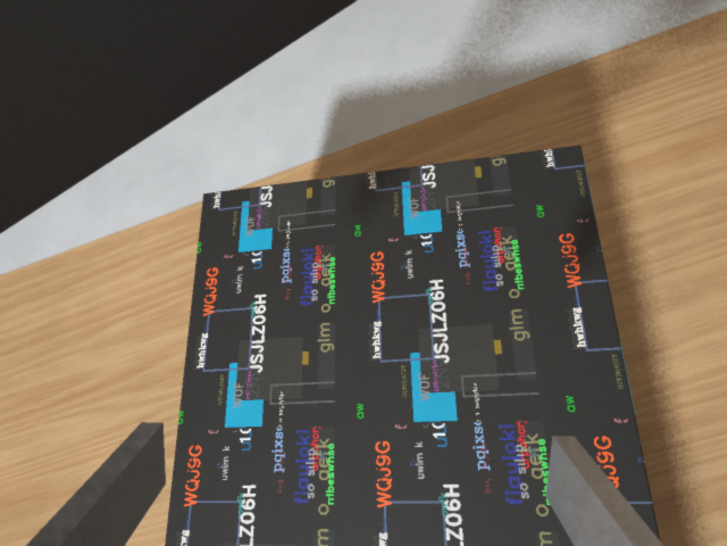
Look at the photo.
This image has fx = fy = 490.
Q1. Between the box located at <400, 360> and point <199, 69>, what's closest to the camera?
A1. The box located at <400, 360>, by the look of it.

Q2. Between point <420, 336> and point <341, 114>, what's closest to the camera?
A2. Point <420, 336>, by the look of it.

Q3. Between point <487, 424> and point <303, 143>, what's closest to the camera?
A3. Point <487, 424>, by the look of it.

Q4. Between point <148, 223> and point <200, 300>, what's closest to the camera?
A4. Point <200, 300>, by the look of it.

Q5. Measure the straight-line distance from the box located at <400, 360> to point <341, 114>.
A5. Somewhere around 210 mm.

Q6. Straight-line distance, point <199, 69> to point <200, 300>?
A6. About 471 mm apart.

